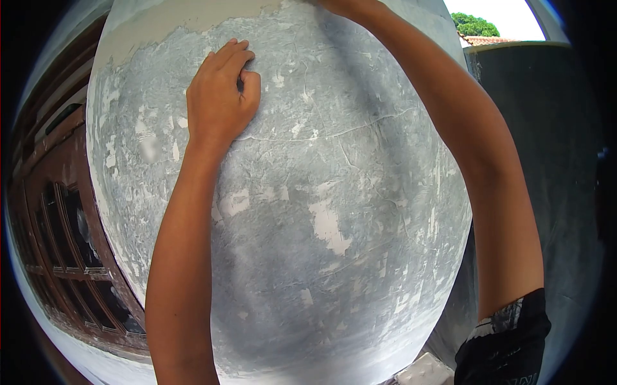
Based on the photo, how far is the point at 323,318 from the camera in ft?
1.218

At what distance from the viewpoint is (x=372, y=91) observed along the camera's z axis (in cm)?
28.2

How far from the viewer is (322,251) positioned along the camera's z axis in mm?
326

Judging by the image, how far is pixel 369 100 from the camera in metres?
0.284

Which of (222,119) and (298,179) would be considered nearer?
(222,119)

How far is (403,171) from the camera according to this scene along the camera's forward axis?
33.7 cm

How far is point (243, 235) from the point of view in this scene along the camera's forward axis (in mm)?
282

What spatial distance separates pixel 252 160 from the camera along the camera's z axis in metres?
0.259

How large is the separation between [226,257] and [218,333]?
20.3 centimetres

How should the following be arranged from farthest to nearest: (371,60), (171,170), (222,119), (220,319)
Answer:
(220,319), (371,60), (171,170), (222,119)

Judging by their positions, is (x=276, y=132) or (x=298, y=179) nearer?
(x=276, y=132)

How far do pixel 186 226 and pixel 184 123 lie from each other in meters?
0.150

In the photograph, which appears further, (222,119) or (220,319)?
(220,319)

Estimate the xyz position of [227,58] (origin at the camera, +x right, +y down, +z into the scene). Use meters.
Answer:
(-0.094, -0.162, 0.173)

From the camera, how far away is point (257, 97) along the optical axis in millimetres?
203

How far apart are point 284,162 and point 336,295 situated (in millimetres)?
280

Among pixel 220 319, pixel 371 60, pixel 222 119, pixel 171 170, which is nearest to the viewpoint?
pixel 222 119

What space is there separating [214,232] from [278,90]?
22.5 centimetres

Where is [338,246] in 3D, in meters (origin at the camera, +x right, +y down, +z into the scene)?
(0.052, 0.084, 0.332)

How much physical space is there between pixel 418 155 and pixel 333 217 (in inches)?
8.39

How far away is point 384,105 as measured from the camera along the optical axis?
293 millimetres

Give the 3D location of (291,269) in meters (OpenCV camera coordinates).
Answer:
(-0.028, 0.123, 0.318)

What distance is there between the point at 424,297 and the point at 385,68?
2.041 feet
